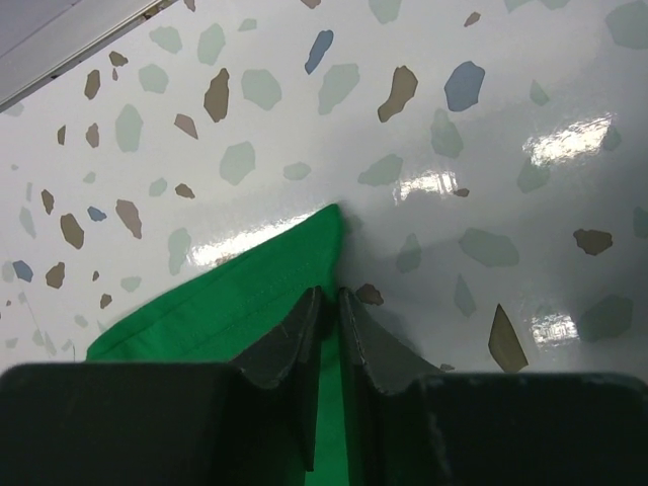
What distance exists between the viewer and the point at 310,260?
0.160 metres

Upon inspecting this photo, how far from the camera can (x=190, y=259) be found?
18.3cm

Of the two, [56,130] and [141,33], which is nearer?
[141,33]

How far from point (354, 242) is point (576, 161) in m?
0.080

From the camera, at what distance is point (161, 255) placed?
0.188 m

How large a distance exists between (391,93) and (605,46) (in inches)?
2.57

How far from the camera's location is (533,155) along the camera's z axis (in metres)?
0.130

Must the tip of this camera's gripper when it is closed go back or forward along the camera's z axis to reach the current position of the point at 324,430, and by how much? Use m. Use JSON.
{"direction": "forward", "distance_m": 0.023}

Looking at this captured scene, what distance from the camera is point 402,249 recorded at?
0.150m

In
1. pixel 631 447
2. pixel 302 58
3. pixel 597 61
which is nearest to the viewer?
pixel 631 447

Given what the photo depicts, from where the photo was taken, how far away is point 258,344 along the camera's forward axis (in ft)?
0.301

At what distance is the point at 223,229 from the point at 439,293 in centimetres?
9.5

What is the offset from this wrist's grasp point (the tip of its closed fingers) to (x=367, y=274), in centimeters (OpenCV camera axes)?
(1.5, -0.8, 0.7)

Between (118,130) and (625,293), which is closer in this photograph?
(625,293)

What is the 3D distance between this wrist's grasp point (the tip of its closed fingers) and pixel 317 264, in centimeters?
1.6

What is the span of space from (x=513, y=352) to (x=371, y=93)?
107 millimetres

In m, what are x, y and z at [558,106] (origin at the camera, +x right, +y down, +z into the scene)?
(0.072, -0.045, 0.125)

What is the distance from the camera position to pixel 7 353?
0.796ft

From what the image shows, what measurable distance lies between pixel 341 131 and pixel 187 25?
0.079 m

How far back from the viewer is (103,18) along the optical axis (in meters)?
0.194

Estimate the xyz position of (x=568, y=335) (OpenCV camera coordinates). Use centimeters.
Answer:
(8.2, 3.0, 13.7)

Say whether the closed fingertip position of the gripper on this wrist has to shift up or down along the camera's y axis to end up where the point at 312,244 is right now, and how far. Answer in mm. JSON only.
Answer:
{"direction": "up", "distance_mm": 20}

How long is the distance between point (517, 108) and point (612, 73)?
2.7cm

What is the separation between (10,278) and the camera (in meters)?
0.228

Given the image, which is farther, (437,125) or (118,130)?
(118,130)

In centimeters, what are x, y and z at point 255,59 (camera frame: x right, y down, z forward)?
(-3.0, -7.4, 15.4)

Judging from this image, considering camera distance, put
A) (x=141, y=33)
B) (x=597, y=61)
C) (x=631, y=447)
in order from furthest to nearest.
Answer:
1. (x=141, y=33)
2. (x=597, y=61)
3. (x=631, y=447)
